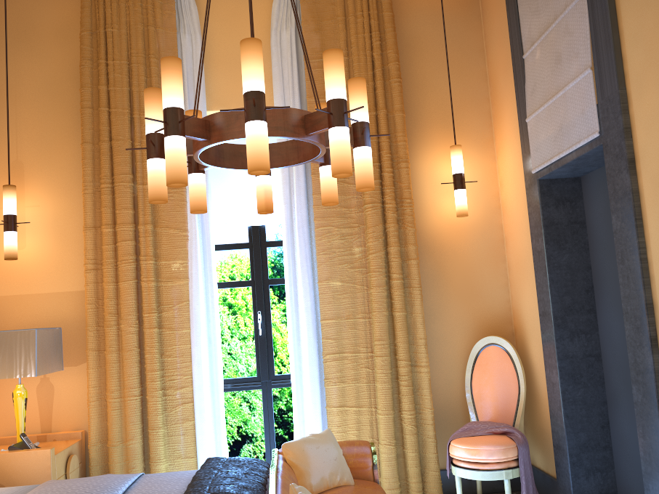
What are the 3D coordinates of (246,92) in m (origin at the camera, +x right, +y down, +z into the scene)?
(-0.32, -0.60, 2.50)

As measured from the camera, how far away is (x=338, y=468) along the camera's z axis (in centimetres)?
366

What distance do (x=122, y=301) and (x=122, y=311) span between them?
71 mm

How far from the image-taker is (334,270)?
15.5ft

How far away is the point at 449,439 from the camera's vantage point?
4.48 metres

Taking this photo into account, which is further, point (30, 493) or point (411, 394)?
point (411, 394)

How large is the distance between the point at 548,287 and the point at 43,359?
10.7ft

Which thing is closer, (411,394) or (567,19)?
(567,19)

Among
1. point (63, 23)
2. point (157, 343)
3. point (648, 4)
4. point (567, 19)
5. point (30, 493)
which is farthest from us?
point (63, 23)

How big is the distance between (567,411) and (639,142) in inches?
71.1

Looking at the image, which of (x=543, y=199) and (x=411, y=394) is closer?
(x=543, y=199)

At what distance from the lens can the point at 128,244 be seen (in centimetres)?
455

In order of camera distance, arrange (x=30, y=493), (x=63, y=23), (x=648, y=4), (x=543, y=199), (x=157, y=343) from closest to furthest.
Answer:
(x=648, y=4)
(x=30, y=493)
(x=543, y=199)
(x=157, y=343)
(x=63, y=23)

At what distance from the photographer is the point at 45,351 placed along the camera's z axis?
13.5ft

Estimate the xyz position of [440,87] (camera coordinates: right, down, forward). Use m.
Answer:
(0.87, -1.25, 5.08)

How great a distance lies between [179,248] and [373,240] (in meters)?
1.41

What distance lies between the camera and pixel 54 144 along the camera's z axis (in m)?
4.82

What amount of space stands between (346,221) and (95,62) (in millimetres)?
2205

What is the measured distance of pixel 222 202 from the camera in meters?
5.08

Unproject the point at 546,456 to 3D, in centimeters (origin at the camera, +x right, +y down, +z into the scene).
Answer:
(149, 144, 445)

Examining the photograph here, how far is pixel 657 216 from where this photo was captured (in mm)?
2994

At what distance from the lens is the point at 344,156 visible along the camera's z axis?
2.63 m

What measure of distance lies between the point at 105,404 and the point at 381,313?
2.05 meters
